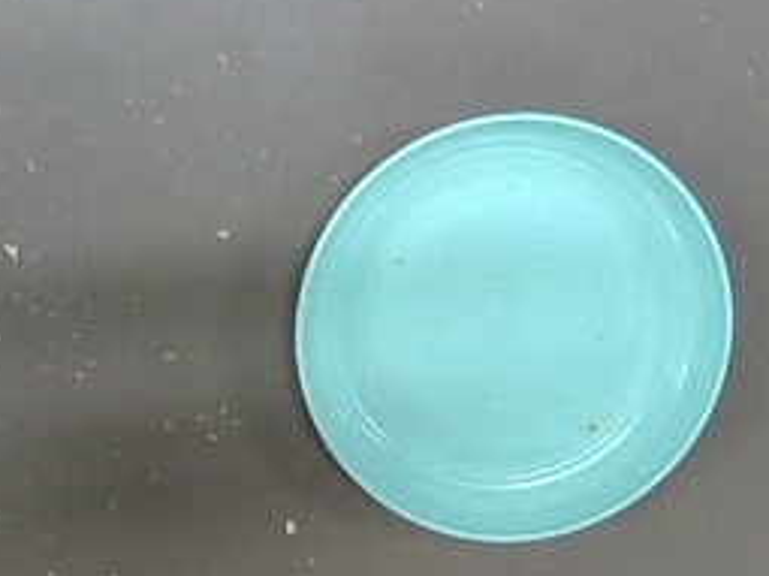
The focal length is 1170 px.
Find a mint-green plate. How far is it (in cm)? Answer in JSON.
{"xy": [514, 303], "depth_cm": 54.3}
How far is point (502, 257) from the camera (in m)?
0.54
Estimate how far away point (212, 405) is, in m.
0.55
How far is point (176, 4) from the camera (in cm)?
52.7
